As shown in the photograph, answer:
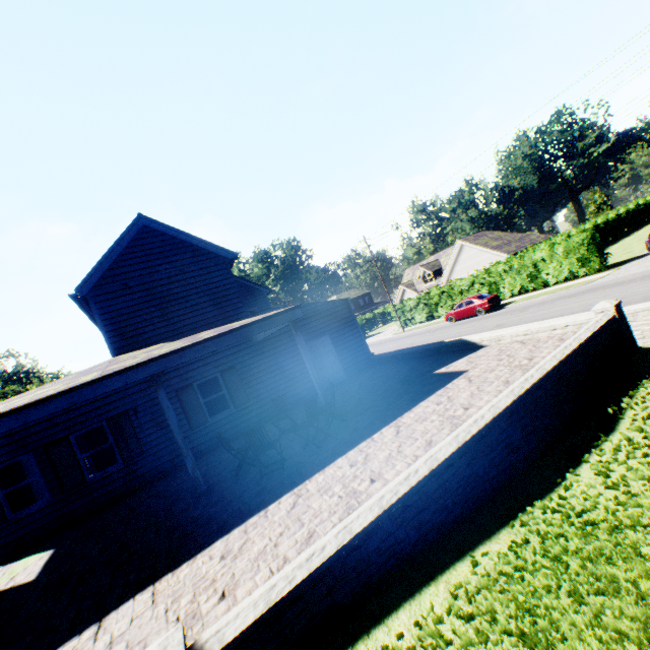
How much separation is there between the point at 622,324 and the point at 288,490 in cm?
823

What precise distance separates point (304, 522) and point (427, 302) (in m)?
34.3

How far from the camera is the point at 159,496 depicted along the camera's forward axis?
30.0ft

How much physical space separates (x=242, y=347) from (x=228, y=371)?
1.12m

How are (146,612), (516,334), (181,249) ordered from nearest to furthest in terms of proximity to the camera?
(146,612), (516,334), (181,249)

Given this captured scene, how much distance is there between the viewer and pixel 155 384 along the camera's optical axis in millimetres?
7773

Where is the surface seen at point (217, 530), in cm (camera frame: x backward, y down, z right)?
(-573, 362, -189)

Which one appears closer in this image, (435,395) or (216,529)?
(216,529)

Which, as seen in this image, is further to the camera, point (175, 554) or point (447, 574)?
point (175, 554)

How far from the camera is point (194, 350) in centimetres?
801

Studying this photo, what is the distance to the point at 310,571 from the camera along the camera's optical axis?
339 centimetres

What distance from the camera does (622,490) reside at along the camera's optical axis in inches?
156

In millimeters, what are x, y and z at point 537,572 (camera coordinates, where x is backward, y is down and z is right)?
(-3098, 2357, 2028)

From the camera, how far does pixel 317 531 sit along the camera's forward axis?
4492 mm

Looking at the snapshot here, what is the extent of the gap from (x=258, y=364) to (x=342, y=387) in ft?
12.1

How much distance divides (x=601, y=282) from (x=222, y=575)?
2448cm

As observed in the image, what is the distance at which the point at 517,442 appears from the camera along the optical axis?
17.1 feet

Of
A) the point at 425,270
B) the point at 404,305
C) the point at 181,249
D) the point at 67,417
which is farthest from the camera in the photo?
the point at 425,270

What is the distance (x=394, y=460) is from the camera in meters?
5.56

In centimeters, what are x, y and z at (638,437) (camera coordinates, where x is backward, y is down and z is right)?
(-484, 167, 467)

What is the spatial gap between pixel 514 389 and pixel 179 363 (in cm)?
710

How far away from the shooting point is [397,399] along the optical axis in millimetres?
8789

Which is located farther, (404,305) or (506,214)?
(506,214)
